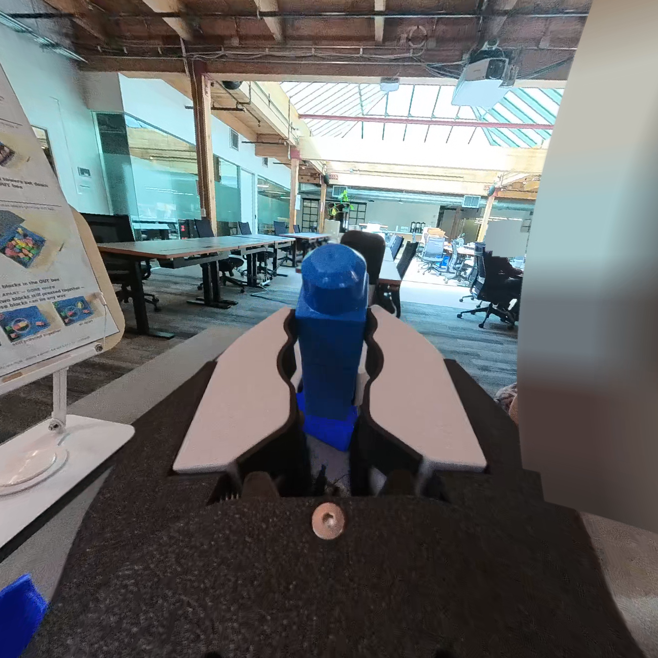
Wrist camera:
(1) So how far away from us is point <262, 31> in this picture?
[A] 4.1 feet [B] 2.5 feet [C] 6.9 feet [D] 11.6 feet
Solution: [D] 11.6 feet
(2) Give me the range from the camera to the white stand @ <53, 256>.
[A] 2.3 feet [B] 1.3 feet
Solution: [B] 1.3 feet
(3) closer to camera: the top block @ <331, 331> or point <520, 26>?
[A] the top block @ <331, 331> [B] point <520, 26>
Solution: [A] the top block @ <331, 331>
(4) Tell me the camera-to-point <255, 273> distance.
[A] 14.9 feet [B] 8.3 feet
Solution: [A] 14.9 feet
